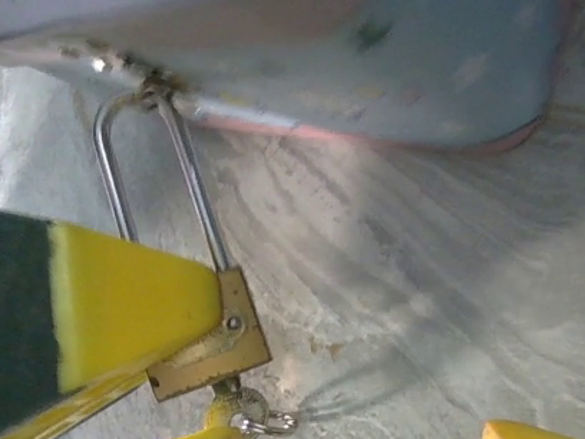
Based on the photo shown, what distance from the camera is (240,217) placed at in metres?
0.187

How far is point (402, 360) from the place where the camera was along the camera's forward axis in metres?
0.128

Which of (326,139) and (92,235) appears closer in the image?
(92,235)

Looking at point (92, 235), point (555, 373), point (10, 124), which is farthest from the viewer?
point (10, 124)

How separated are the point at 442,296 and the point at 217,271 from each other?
0.056 m

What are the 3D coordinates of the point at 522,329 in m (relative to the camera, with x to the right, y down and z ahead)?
(0.047, 0.022, 0.108)

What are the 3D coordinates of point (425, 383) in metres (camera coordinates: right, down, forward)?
(0.030, 0.037, 0.122)

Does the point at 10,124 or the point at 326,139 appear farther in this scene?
the point at 10,124

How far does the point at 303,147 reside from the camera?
0.564 feet

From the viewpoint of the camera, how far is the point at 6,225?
115 millimetres

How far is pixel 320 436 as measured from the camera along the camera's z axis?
140 millimetres

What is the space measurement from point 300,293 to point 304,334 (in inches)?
0.47

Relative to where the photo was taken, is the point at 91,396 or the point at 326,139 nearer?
the point at 91,396

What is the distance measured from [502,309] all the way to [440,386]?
0.87 inches

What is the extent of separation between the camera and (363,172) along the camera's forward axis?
151mm

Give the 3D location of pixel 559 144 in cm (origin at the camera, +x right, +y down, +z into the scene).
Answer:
(5.6, -1.6, 11.2)

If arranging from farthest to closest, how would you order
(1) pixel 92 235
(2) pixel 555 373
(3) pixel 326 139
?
(3) pixel 326 139
(1) pixel 92 235
(2) pixel 555 373

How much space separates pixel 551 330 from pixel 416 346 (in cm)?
3.2

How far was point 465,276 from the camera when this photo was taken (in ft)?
0.397

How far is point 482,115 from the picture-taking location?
0.116 m

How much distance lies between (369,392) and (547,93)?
0.261 ft

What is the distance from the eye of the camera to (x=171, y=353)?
0.131 meters
